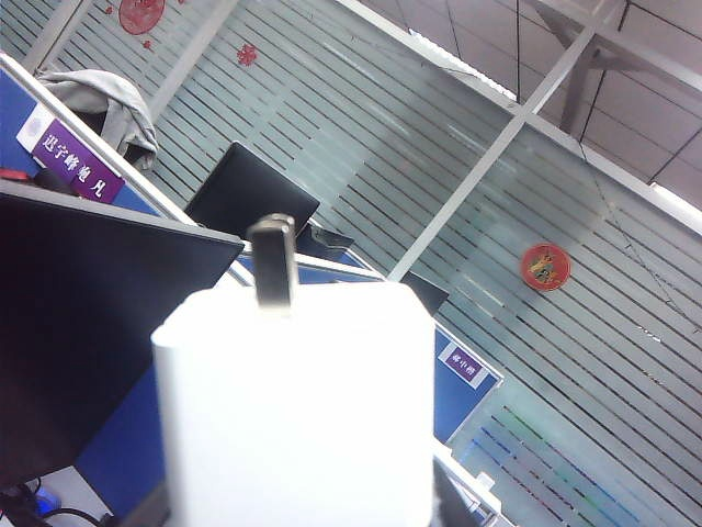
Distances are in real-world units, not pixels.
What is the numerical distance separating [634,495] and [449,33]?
2.858 m

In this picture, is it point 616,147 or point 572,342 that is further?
point 616,147

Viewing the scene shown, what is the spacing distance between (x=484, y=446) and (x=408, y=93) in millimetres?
1273

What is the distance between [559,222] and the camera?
163.9 centimetres

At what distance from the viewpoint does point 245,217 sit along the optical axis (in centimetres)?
125.1

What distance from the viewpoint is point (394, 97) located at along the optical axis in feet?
6.190

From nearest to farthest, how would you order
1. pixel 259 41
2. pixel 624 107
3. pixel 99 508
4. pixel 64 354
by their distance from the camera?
pixel 64 354, pixel 99 508, pixel 259 41, pixel 624 107

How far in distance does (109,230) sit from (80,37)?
7.957ft

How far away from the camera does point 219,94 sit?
6.879ft

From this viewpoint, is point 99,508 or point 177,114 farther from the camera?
point 177,114

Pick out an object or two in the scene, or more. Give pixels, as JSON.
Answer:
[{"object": "metal prong", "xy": [274, 260]}]

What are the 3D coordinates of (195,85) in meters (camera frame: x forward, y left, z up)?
(2.135, 0.702, 0.766)

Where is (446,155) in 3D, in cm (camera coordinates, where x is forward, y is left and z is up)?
(180.1, -31.4, 39.5)

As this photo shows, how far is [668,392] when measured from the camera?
1.449 meters

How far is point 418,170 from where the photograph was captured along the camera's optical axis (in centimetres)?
182.5

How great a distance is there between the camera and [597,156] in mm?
1626

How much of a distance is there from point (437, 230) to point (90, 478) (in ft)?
4.238

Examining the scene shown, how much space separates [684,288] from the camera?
147.7 centimetres
